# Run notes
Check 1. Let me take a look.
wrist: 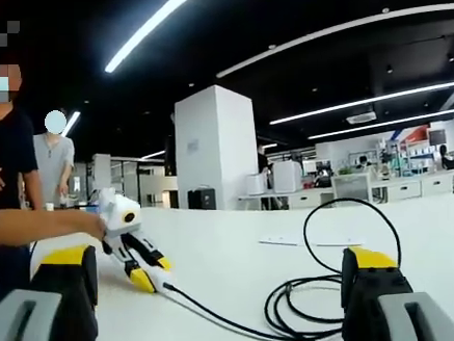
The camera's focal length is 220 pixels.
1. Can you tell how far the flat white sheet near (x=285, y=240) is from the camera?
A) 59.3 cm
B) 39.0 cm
A)
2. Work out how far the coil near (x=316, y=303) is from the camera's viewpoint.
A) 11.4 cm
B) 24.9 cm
B)
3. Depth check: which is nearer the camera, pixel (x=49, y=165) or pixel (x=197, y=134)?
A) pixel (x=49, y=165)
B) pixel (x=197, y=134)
A)
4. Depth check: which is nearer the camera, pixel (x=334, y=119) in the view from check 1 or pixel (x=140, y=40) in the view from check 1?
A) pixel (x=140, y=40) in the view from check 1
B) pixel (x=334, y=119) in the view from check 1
A)
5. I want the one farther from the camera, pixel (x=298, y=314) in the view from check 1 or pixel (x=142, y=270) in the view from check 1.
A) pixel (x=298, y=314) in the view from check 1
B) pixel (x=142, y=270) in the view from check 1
B)
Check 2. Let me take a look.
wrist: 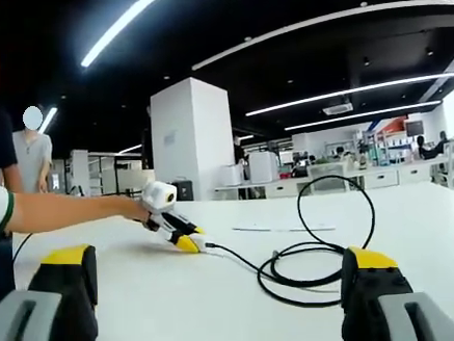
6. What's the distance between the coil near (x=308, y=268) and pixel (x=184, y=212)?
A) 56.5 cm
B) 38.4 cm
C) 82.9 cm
C)
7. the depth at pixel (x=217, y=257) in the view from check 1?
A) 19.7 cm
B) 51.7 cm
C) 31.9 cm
B)
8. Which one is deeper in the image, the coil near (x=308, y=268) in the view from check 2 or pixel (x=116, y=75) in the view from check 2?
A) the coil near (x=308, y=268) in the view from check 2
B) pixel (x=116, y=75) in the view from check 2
B)
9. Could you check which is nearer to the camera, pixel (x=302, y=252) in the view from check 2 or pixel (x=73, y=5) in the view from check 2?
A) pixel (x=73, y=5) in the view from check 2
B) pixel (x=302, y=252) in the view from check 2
B)
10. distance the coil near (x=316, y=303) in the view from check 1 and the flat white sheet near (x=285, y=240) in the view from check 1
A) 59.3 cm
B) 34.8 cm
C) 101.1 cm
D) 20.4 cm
B)
